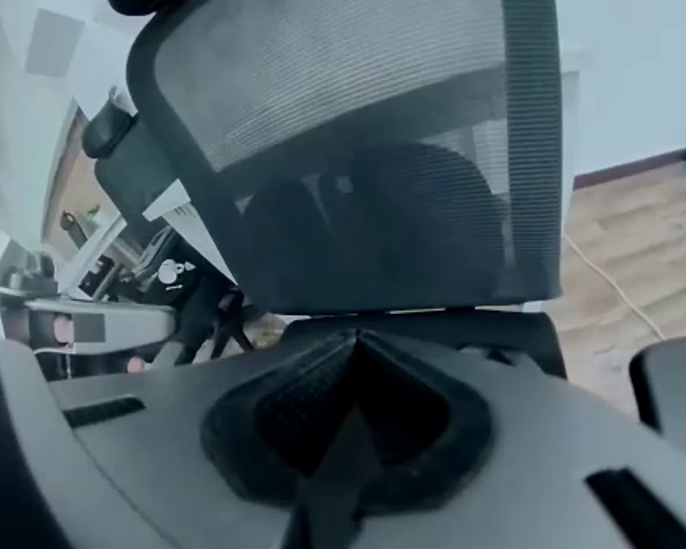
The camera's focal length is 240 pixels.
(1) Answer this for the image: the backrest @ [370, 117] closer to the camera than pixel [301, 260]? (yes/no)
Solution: yes
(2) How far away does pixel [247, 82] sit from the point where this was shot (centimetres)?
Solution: 20.0 centimetres
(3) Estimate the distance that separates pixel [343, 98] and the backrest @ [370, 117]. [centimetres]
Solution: 3.4 centimetres
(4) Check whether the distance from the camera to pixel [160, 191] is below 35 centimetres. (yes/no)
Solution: no
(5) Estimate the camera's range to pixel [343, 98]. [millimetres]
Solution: 188 millimetres
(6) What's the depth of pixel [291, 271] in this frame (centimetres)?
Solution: 33.9 centimetres
